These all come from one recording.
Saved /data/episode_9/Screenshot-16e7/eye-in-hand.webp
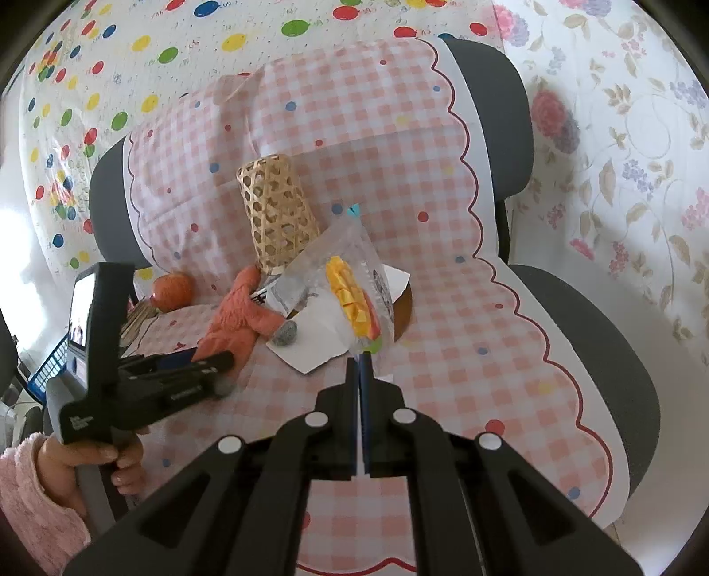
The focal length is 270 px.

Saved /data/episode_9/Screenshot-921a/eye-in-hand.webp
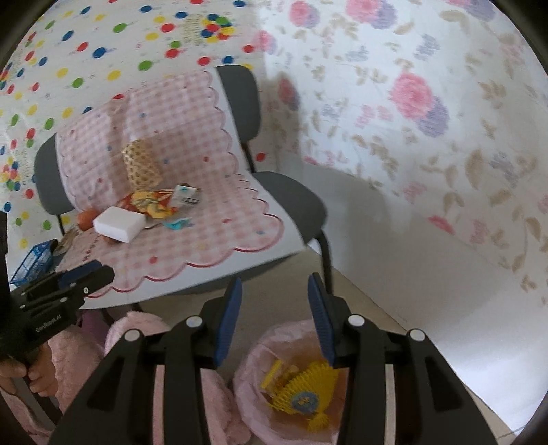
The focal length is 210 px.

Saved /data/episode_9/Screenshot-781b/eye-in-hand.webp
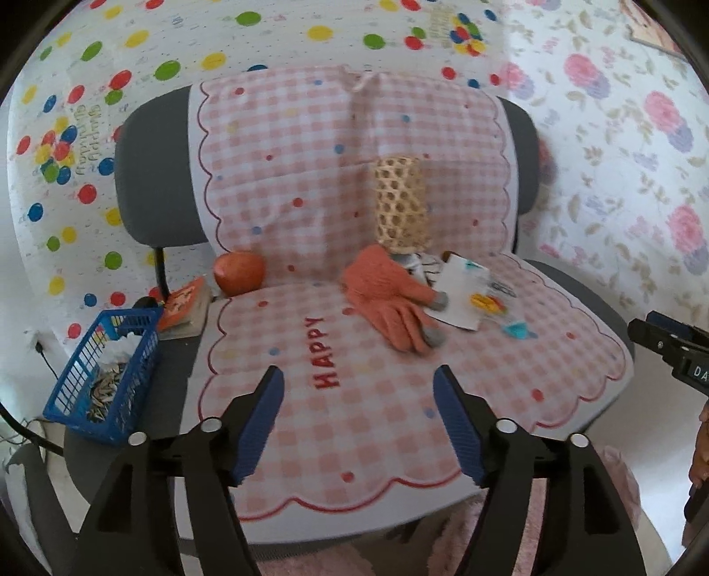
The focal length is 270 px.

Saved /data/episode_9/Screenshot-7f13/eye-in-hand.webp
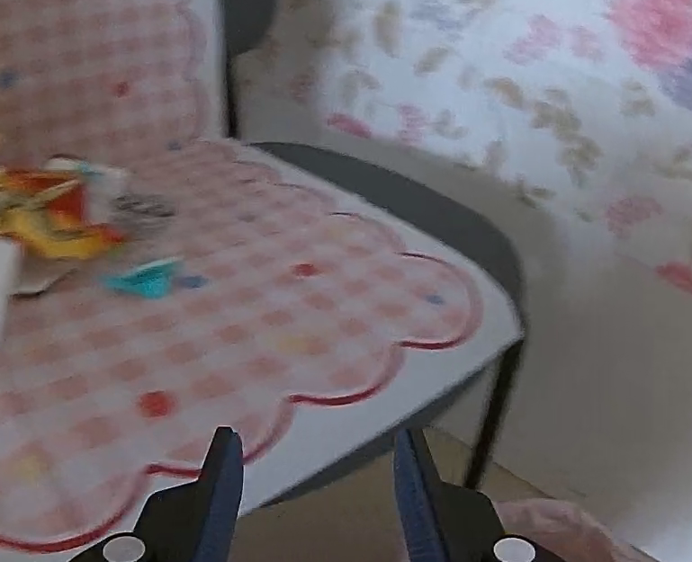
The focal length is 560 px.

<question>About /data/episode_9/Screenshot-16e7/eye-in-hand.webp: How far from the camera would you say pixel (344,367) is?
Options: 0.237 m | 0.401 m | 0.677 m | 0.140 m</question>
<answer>0.237 m</answer>
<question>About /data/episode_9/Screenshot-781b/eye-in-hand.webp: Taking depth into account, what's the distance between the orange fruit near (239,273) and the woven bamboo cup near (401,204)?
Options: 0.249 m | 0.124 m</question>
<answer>0.249 m</answer>
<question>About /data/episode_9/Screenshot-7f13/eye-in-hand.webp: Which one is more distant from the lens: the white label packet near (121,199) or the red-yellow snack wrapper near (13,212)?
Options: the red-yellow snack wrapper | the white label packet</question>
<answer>the white label packet</answer>
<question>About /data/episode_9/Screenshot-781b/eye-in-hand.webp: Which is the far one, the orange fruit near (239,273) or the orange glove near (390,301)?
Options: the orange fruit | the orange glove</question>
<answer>the orange fruit</answer>
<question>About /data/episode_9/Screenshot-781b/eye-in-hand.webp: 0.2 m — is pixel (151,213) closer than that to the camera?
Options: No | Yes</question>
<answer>No</answer>
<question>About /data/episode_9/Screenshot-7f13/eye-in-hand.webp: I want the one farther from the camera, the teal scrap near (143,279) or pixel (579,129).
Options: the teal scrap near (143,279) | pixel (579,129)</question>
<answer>pixel (579,129)</answer>
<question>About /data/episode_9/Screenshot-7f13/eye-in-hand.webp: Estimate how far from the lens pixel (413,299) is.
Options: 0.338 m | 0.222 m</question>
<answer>0.338 m</answer>
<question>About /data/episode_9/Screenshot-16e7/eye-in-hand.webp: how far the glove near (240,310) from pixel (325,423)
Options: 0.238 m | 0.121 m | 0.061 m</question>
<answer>0.238 m</answer>
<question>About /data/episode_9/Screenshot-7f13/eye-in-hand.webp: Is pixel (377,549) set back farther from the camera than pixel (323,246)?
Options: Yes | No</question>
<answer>Yes</answer>
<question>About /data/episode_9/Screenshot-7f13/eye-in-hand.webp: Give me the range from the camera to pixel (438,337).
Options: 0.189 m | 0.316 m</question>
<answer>0.316 m</answer>
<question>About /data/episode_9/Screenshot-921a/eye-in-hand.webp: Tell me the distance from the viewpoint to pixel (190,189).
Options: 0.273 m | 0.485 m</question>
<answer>0.485 m</answer>
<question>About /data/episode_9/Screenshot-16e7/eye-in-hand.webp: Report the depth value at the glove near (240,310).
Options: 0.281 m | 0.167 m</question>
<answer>0.281 m</answer>
